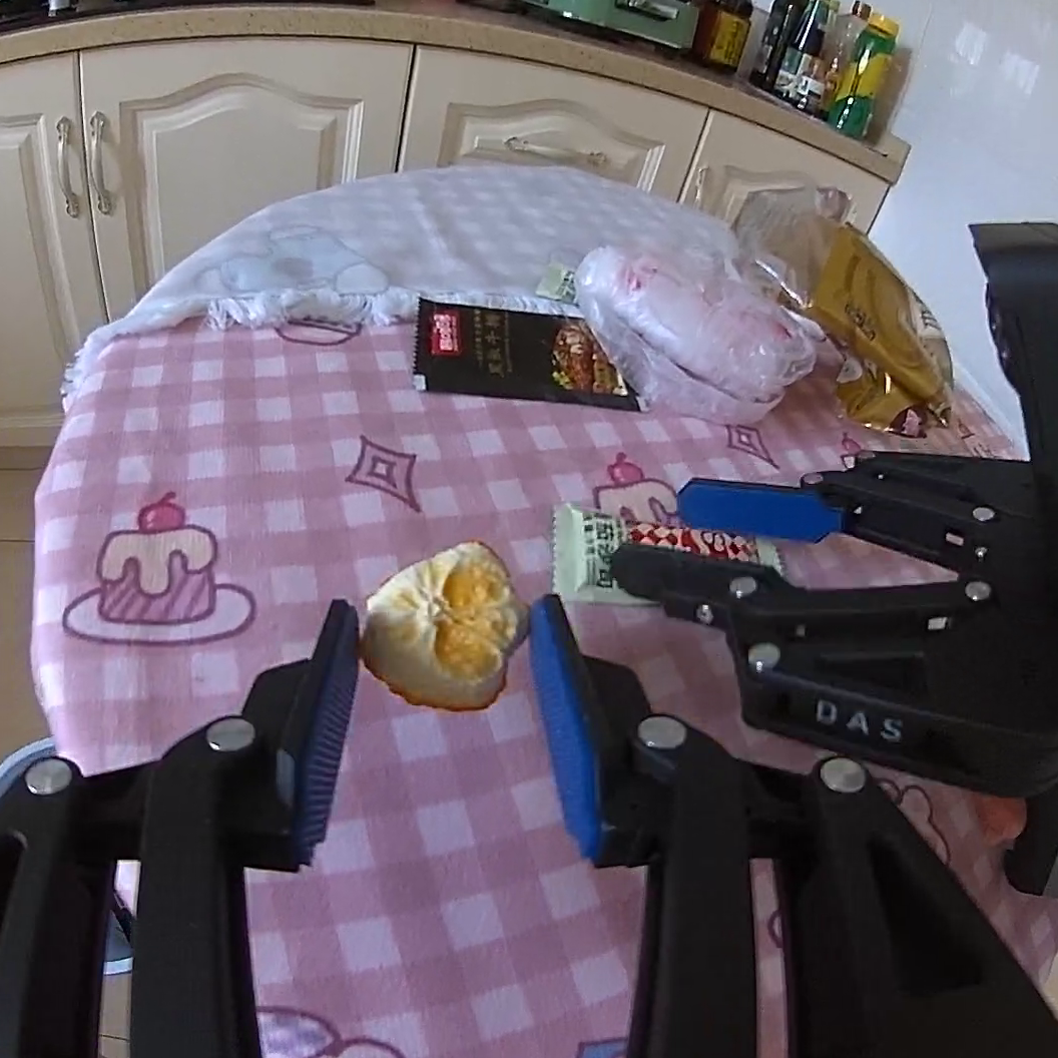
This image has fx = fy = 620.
how wide the orange peel at <450, 641> is? (Unit: centimeters)
=> approx. 3.4 cm
Where along the depth axis is the orange peel at <450, 641>, counting from the camera? (Unit: centimeters)
=> approx. 12.1 cm
Order the white cloth at <436, 234> and the wrapper at <590, 558> by distance to the camera: which is closest?
=> the wrapper
